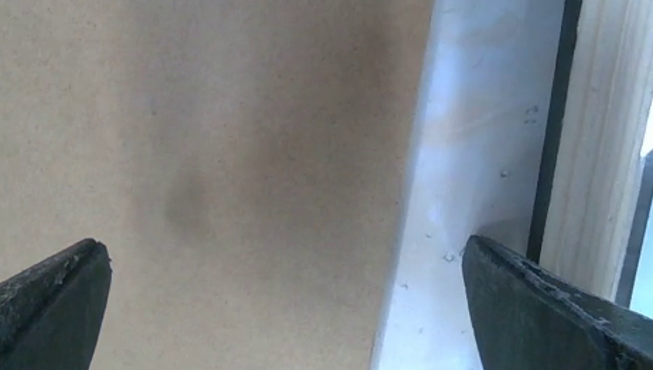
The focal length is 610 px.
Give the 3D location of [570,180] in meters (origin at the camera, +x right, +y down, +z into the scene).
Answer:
(0.050, -0.001, 0.128)

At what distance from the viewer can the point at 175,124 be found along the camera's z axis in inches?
6.09

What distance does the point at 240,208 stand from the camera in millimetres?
160

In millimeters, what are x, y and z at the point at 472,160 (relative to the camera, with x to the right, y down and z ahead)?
(33, -6, 142)

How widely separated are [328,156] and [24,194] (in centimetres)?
9.3

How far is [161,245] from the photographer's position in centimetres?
17.0

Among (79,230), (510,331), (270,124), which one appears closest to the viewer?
(510,331)

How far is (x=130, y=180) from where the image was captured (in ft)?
0.538

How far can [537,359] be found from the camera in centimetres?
11.0

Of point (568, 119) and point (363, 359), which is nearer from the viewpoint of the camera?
point (568, 119)

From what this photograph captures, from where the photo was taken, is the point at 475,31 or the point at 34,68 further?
the point at 34,68

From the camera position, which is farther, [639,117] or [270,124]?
[270,124]

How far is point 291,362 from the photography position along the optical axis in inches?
6.86

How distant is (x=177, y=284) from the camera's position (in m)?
0.174

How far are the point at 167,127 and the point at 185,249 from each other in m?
0.035

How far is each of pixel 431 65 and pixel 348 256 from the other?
0.053 meters

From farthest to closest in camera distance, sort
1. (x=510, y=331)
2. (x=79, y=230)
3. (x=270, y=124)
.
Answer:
(x=79, y=230)
(x=270, y=124)
(x=510, y=331)

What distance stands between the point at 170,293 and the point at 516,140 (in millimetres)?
104

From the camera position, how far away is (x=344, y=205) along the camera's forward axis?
0.153m

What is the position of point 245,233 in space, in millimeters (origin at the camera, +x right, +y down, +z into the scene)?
(-22, 13, 162)

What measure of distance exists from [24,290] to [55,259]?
0.020 meters

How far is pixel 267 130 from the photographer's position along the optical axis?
0.492ft

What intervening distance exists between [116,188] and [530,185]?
0.107 metres
